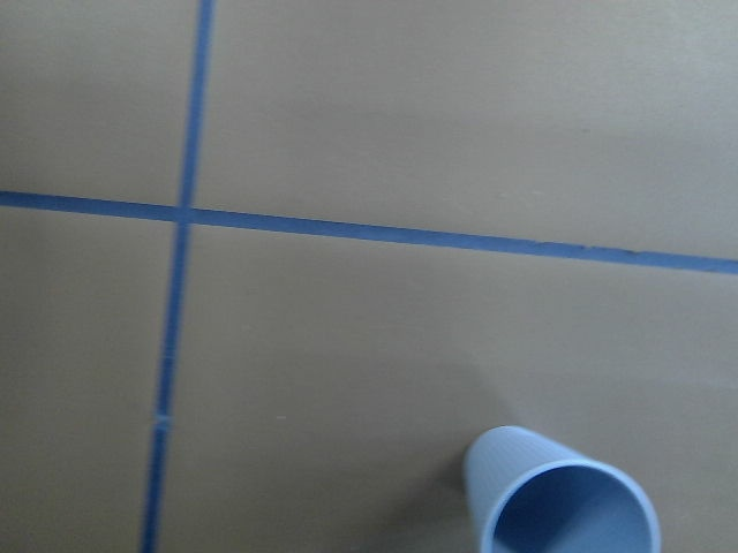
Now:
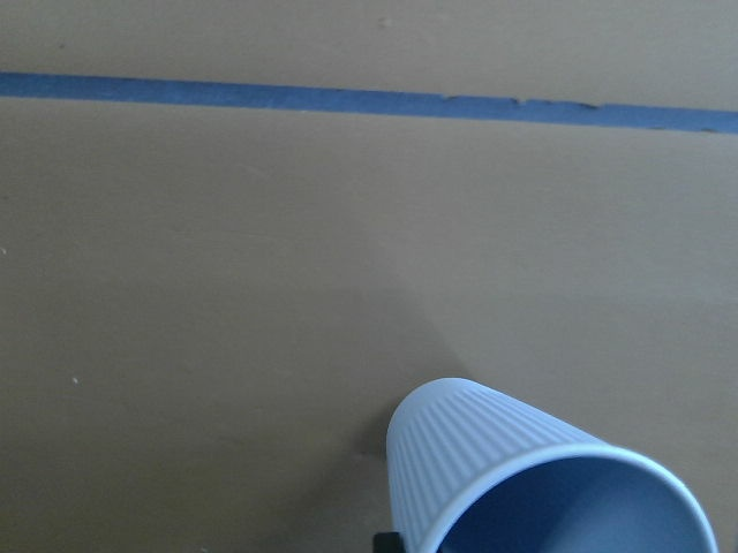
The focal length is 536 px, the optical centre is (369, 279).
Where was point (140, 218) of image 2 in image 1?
[336, 310]
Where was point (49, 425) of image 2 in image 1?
[261, 447]
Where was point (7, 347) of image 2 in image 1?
[240, 391]
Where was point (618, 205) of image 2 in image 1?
[651, 317]
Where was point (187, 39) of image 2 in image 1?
[376, 200]
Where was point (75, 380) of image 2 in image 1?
[282, 417]
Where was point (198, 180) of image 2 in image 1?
[376, 288]
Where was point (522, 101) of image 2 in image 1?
[587, 247]
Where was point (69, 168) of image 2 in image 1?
[295, 276]
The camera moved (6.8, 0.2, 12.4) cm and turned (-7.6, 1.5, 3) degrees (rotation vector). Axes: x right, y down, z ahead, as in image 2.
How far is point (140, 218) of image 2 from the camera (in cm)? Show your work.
In image 1: (336, 310)
Lens distortion: small
With the camera's turn undone = (336, 310) rotated by (7.6, -1.5, -3) degrees = (322, 241)
Parallax in x = 322 − 140 = 182 px
Pixels from centre = 322 − 369 = -47 px
Depth = (focal length × move right − pixels from centre × move ahead) ÷ parallax = (536 × 6.8 − (-47) × 12.4) ÷ 182 = (3644.8 − (-582.8)) ÷ 182 = 4227.6 ÷ 182 = 23.2 cm
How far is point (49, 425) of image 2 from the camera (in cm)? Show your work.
In image 1: (261, 447)
Lens distortion: small
With the camera's turn undone = (261, 447) rotated by (7.6, -1.5, -3) degrees = (257, 378)
Parallax in x = 257 − 49 = 208 px
Pixels from centre = 257 − 369 = -112 px
Depth = (focal length × move right − pixels from centre × move ahead) ÷ parallax = (536 × 6.8 − (-112) × 12.4) ÷ 208 = (3644.8 − (-1388.8)) ÷ 208 = 5033.6 ÷ 208 = 24.2 cm
